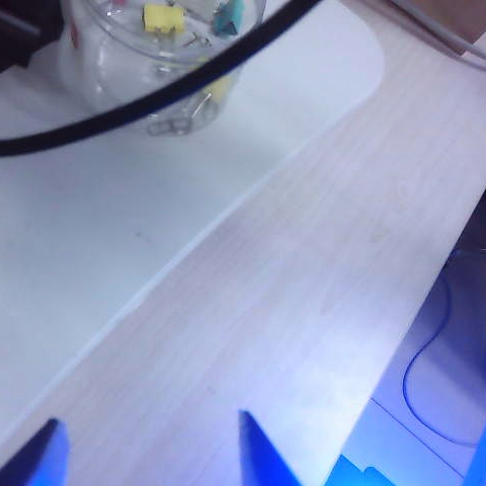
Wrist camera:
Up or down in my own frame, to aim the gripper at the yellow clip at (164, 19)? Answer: up
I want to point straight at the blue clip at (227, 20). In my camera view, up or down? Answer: up
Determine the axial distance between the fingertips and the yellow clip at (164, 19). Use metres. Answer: 0.263m
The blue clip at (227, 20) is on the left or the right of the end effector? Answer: right
